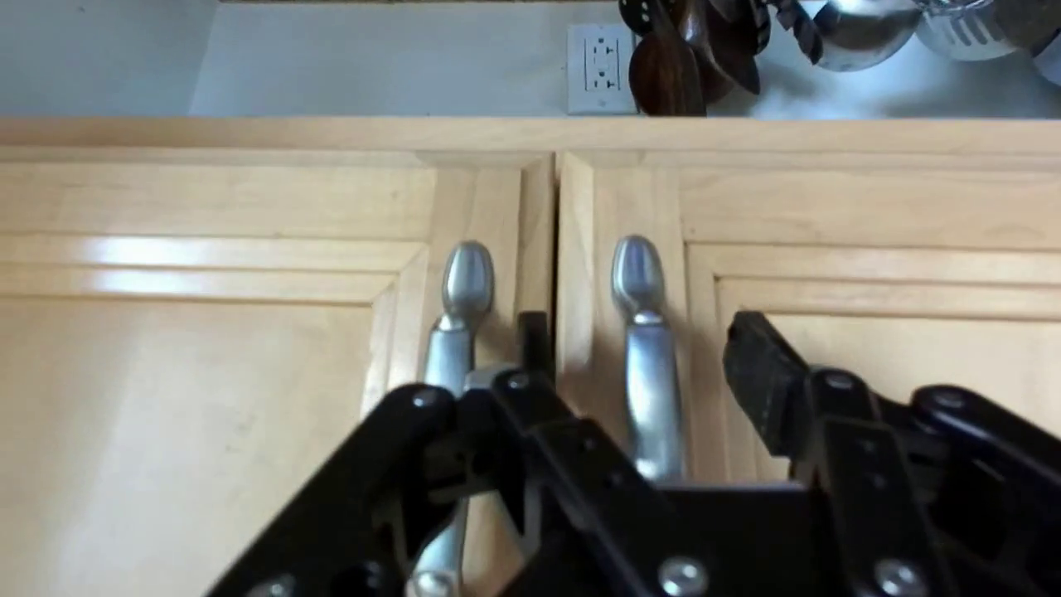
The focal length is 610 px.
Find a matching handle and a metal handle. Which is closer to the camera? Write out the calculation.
Matching handle: at (467, 285), depth ≈ 18.1 cm
Metal handle: at (652, 390), depth ≈ 15.3 cm
Depths: 15.3 < 18.1
Closer to the camera: metal handle
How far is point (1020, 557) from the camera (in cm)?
10.0
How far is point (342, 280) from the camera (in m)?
0.193
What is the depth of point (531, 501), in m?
0.105
